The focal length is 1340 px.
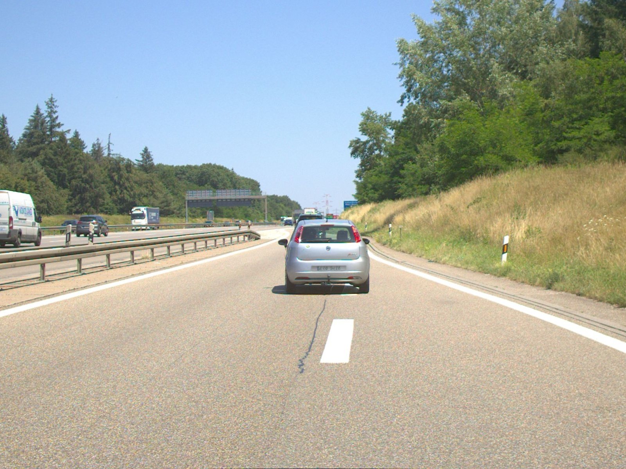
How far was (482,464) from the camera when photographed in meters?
8.33

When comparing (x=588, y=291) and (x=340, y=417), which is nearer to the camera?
(x=340, y=417)

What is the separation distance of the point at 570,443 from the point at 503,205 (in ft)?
151

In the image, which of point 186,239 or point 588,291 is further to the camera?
point 186,239

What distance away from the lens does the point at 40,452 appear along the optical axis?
876 centimetres

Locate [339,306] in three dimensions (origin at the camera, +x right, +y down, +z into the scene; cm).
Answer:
(47, 123, 2315)

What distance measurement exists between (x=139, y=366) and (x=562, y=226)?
26995 millimetres

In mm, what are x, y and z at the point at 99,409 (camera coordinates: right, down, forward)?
(-1718, 1399, 10779)

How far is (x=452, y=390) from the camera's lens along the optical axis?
11916 mm

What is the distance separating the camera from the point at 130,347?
51.7ft

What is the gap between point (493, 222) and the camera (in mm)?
50073

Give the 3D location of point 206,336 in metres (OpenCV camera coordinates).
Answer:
(-1.38, 1.31, 17.27)

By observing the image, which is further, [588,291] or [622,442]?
[588,291]

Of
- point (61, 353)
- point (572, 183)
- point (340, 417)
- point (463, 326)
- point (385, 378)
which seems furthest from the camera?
point (572, 183)

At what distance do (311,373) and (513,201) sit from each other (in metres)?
40.3

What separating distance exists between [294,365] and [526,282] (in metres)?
17.1

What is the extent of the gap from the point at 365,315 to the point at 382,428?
36.8 ft

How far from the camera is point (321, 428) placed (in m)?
9.83

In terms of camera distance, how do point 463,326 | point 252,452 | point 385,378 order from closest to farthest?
point 252,452 → point 385,378 → point 463,326

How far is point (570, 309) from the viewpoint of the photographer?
73.7 feet

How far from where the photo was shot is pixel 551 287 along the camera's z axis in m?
28.3

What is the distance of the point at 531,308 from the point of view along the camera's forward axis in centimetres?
2252

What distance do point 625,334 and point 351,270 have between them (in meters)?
7.93
